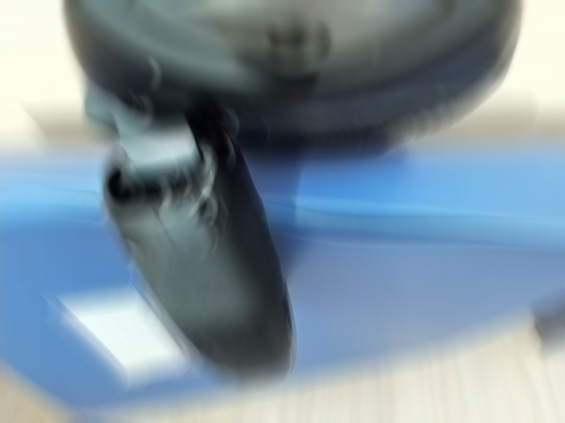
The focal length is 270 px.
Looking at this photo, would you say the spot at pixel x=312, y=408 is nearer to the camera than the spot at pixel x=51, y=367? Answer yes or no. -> no
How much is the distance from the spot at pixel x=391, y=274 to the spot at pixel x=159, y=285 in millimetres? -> The distance from the spot at pixel x=391, y=274 to the spot at pixel x=159, y=285 is 74 millimeters.
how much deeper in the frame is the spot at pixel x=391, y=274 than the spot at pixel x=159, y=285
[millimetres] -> The front-to-back separation from the spot at pixel x=159, y=285 back to the spot at pixel x=391, y=274 is 37 millimeters.
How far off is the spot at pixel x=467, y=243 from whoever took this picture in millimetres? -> The distance from the camera to the spot at pixel x=467, y=243 comes out to 78 millimeters.
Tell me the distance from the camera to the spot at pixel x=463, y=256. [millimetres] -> The camera sees the spot at pixel x=463, y=256 at a depth of 83 millimeters.
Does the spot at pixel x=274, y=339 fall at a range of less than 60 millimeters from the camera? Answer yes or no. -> no
